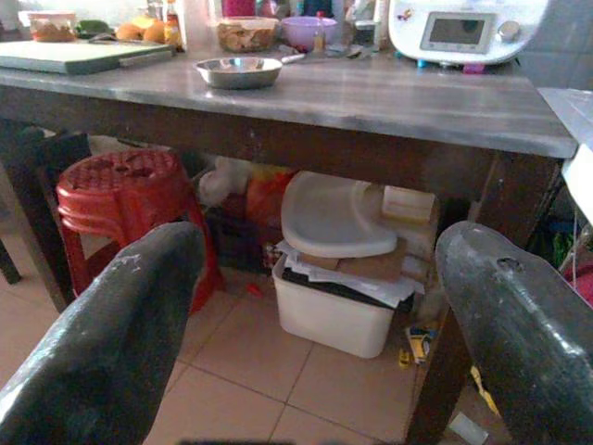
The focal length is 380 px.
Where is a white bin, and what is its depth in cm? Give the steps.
Pixel: (346, 324)
Edge pixels: (275, 288), (384, 343)
Apparent size = √((384 − 275)² + (343 − 288)²) = 122 px
True size ≈ 30.5 cm
Depth = focal length × true size / apparent size = 380 × 30.5 / 122 = 95.0 cm
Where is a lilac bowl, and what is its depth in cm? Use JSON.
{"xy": [299, 30], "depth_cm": 88.4}
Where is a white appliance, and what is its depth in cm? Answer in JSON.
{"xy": [441, 31], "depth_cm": 71.2}
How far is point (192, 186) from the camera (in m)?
0.967
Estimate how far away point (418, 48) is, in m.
0.722
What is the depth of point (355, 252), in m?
0.903
